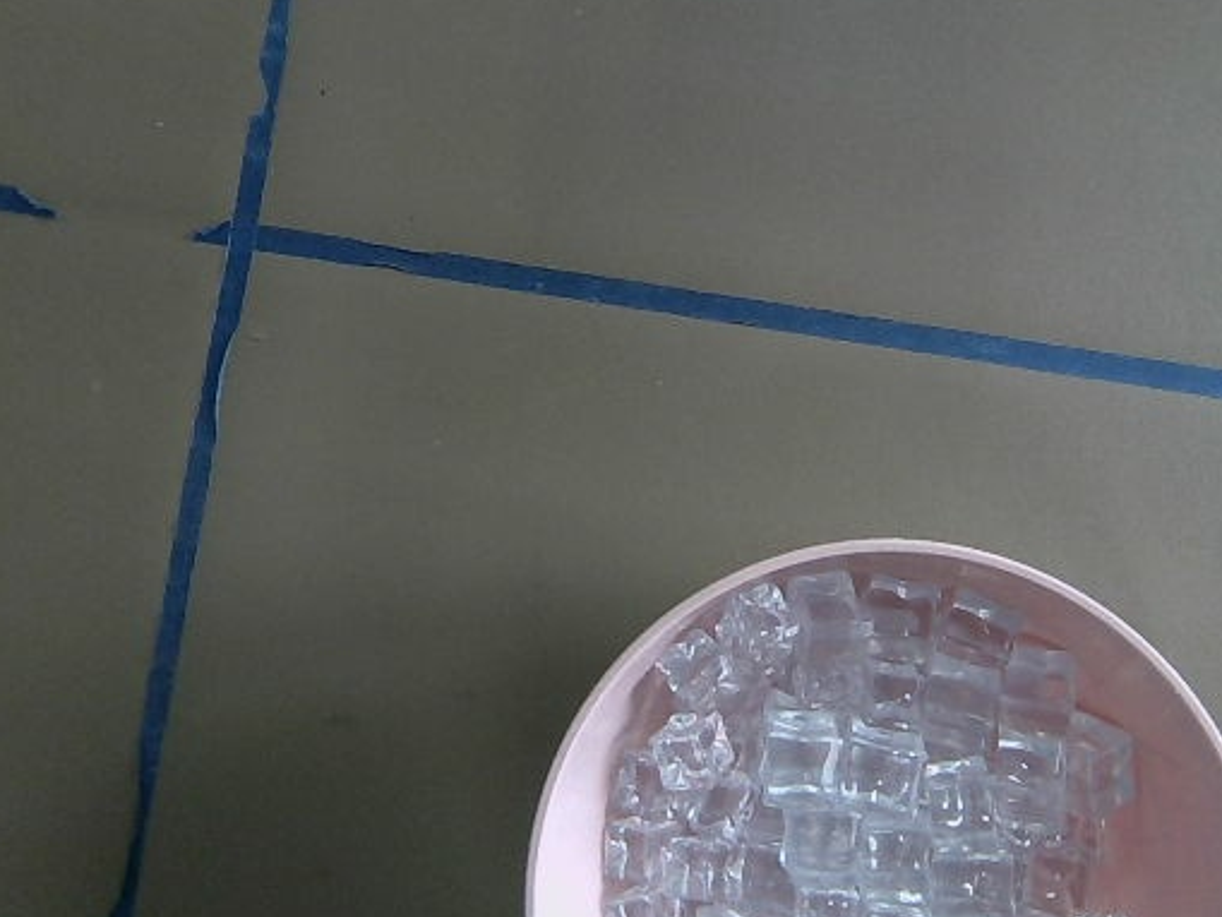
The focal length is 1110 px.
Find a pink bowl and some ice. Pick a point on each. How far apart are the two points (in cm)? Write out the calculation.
Pink bowl: at (1189, 867), depth ≈ 32.5 cm
Ice: at (884, 759), depth ≈ 34.6 cm
Offset across the image ≈ 9.0 cm
Depth offset = 34.6 − 32.5 = 2.1 cm
Straight-line distance = √(offset across the image² + depth offset²) = √(9.0² + 2.1²) = 9.2 cm
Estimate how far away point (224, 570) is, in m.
0.41
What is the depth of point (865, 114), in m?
0.41
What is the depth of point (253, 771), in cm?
41.2
